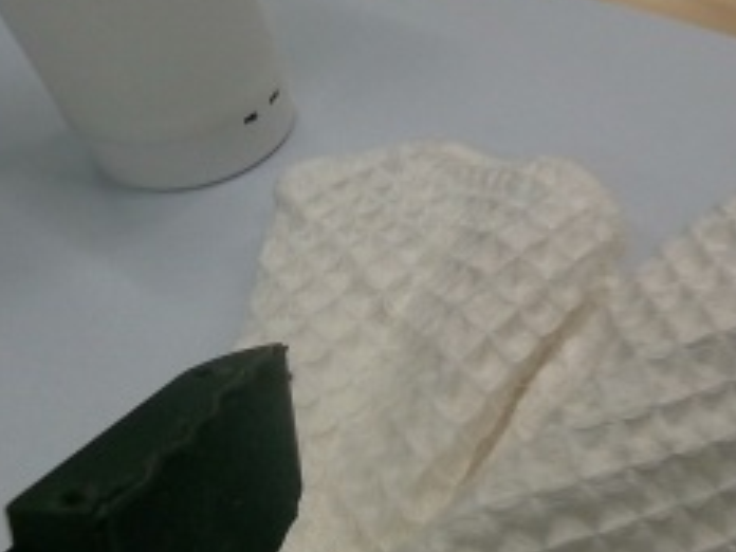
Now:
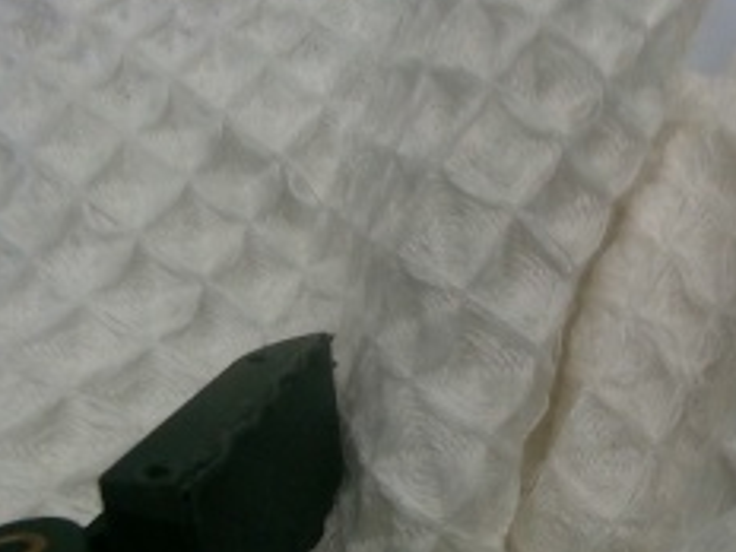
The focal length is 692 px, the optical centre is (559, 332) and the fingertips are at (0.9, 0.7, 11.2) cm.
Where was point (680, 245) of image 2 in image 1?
[579, 367]
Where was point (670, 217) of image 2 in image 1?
[580, 352]
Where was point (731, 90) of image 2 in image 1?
[632, 288]
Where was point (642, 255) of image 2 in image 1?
[560, 369]
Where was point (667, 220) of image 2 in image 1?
[578, 354]
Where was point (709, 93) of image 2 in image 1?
[616, 291]
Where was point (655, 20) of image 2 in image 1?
[578, 256]
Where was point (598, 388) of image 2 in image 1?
[517, 427]
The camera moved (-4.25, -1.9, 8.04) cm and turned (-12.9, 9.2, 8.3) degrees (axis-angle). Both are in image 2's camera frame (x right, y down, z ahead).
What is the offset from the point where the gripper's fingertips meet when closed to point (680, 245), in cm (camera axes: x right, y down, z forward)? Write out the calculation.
In image 1: (579, 367)
Lens distortion: small
Corrected for the turn = (579, 367) rotated by (12.9, -9.2, -8.3) degrees = (460, 215)
Shift in x = 460 - 680 = -220 px
Pixels from centre = 460 - 559 = -99 px
Depth = (focal length * move right - pixels from centre * move ahead) / shift = (692 * (-4.25) - (-99) * 8.04) / (-220) = (-2941 - (-795.96)) / (-220) = -2145.04 / (-220) = 9.8 cm
Right of the camera = (x - centre x) * depth / focal length = (680 - 559) * 9.8 / 692 = 1.7 cm
Down from the camera = (y - centre y) * depth / focal length = (245 - 332) * 9.8 / 692 = -1.2 cm
Offset = (right, down, depth) - fingertips = (1.7, -1.2, 9.8) - (0.9, 0.7, 11.2) = (0.8, -1.9, -1.4) cm
Would closing now pinch that exact spot? no
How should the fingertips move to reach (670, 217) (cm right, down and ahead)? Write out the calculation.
In image 1: (580, 352)
Lens distortion: small
Corrected for the turn = (580, 352) rotated by (12.9, -9.2, -8.3) degrees = (459, 199)
Shift in x = 459 - 670 = -211 px
Pixels from centre = 459 - 559 = -100 px
Depth = (focal length * move right - pixels from centre * move ahead) / shift = (692 * (-4.25) - (-100) * 8.04) / (-211) = (-2941 - (-804)) / (-211) = -2137 / (-211) = 10.1 cm
Right of the camera = (x - centre x) * depth / focal length = (670 - 559) * 10.1 / 692 = 1.6 cm
Down from the camera = (y - centre y) * depth / focal length = (217 - 332) * 10.1 / 692 = -1.7 cm
Offset = (right, down, depth) - fingertips = (1.6, -1.7, 10.1) - (0.9, 0.7, 11.2) = (0.7, -2.4, -1.1) cm
Would closing now pinch that exact spot? no
